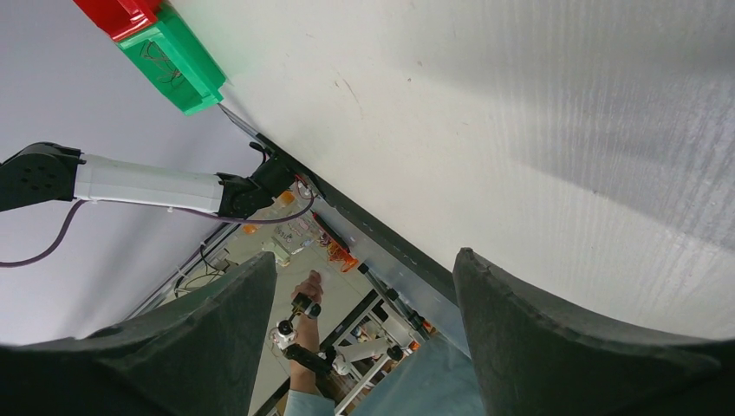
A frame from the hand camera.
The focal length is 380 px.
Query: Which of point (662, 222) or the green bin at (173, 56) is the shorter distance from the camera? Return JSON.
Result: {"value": "point (662, 222)"}
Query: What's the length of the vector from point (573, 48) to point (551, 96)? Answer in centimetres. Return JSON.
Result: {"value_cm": 2.1}
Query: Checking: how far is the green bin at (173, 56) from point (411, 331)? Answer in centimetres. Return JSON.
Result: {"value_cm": 101.3}
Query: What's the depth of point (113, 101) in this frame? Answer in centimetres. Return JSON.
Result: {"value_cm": 75.0}
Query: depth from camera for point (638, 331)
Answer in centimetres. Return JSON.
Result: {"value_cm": 6.9}
